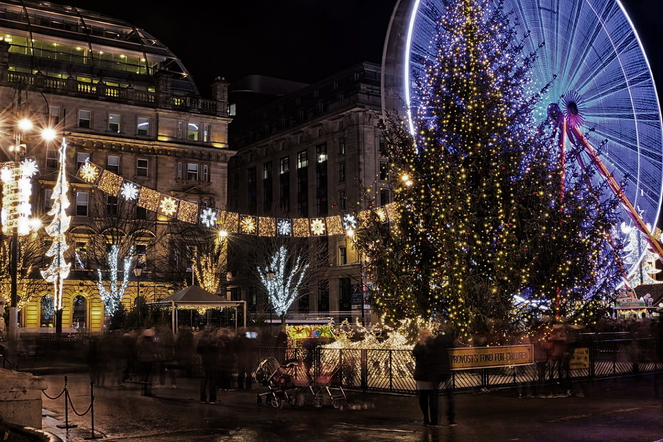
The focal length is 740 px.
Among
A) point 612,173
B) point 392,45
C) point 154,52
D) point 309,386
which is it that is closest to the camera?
point 309,386

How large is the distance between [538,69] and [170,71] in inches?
1959

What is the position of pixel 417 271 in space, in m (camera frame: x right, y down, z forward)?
(2.88, 1.71, 24.98)

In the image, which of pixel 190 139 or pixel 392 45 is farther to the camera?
pixel 190 139

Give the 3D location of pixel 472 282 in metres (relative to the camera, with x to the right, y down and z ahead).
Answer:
(4.37, 1.90, 23.08)

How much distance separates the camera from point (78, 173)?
23.3 metres

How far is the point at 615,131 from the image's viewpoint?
33531 millimetres

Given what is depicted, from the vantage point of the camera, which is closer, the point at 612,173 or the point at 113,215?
the point at 612,173

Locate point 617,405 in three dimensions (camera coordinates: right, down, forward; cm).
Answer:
(676, 437, 1761)

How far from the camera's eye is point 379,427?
1501cm

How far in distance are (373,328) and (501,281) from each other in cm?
657

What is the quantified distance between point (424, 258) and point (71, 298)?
46.9 metres

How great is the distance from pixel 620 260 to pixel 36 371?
23182 mm

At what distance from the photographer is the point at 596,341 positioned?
2444 cm

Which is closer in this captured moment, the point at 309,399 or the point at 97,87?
the point at 309,399

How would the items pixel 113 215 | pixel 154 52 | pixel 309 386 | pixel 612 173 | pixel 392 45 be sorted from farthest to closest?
pixel 154 52
pixel 113 215
pixel 612 173
pixel 392 45
pixel 309 386

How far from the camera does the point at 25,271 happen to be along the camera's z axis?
51.6 metres

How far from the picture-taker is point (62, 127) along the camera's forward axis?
63188 mm

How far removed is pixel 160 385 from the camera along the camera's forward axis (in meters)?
24.4

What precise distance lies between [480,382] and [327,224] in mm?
8245

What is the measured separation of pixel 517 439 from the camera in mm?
13234

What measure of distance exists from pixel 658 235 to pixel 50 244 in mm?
43742

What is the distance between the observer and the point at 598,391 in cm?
2083
